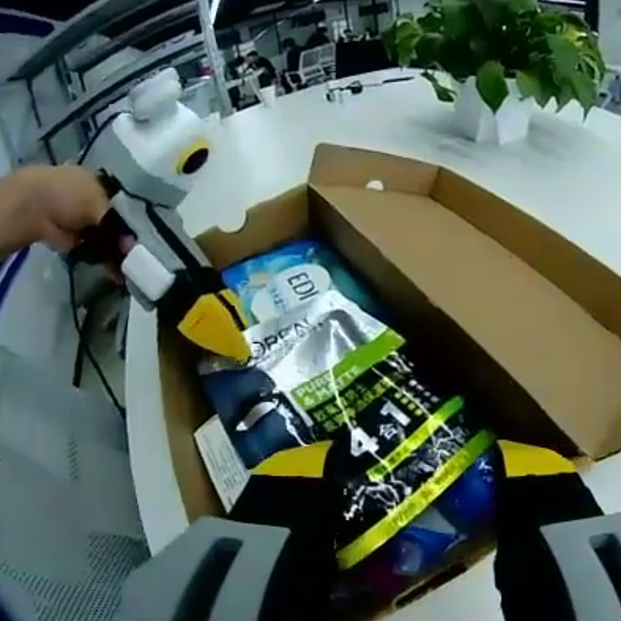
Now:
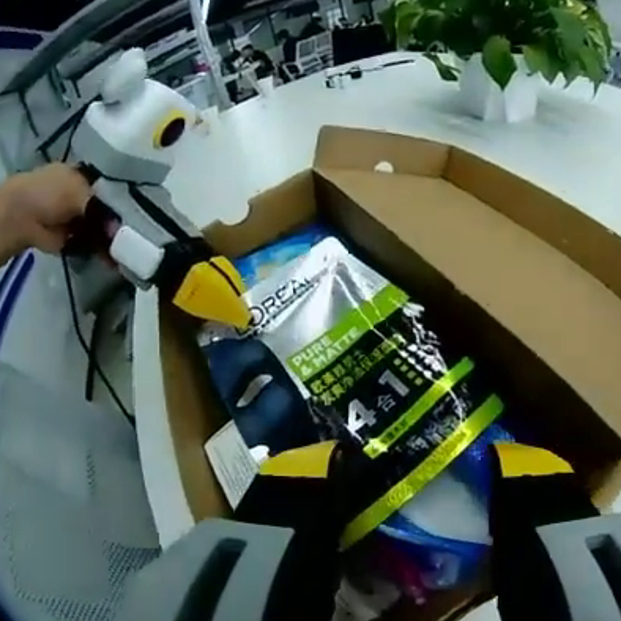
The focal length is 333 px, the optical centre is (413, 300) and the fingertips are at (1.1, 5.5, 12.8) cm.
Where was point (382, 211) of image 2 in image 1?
[370, 229]
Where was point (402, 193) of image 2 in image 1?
[391, 211]
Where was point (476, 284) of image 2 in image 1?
[451, 299]
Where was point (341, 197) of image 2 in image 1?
[333, 213]
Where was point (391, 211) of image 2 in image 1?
[379, 229]
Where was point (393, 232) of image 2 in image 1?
[379, 249]
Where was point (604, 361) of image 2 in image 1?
[566, 373]
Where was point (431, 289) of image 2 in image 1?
[408, 304]
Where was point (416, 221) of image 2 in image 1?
[402, 239]
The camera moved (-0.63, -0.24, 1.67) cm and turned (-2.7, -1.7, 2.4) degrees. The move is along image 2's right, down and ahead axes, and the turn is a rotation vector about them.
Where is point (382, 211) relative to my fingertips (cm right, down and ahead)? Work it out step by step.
In image 1: (370, 229)
Lens distortion: small
Without the rotation = (370, 229) rotated by (2.7, 1.7, -2.4) degrees = (376, 214)
Shift in x = 376 - 382 = -6 px, too small to triangulate
Estimated depth ≈ 20.7 cm
Right of the camera ≈ -2.0 cm
Down from the camera ≈ -5.7 cm
From the fingertips = (right, down, depth) - fingertips = (-2.0, -5.7, 20.7) - (1.1, 5.5, 12.8) = (-3.1, -11.2, 7.9) cm
If I closed now, would that point be between the fingertips? no
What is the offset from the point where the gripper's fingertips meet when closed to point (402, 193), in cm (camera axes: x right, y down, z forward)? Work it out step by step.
In image 1: (391, 211)
Lens distortion: small
Without the rotation = (391, 211) rotated by (2.7, 1.7, -2.4) degrees = (397, 195)
Shift in x = 397 - 402 = -5 px, too small to triangulate
Estimated depth ≈ 25.9 cm
Right of the camera ≈ -0.9 cm
Down from the camera ≈ -8.7 cm
From the fingertips = (right, down, depth) - fingertips = (-0.9, -8.7, 25.9) - (1.1, 5.5, 12.8) = (-2.0, -14.2, 13.1) cm
If I closed now, would that point be between the fingertips? no
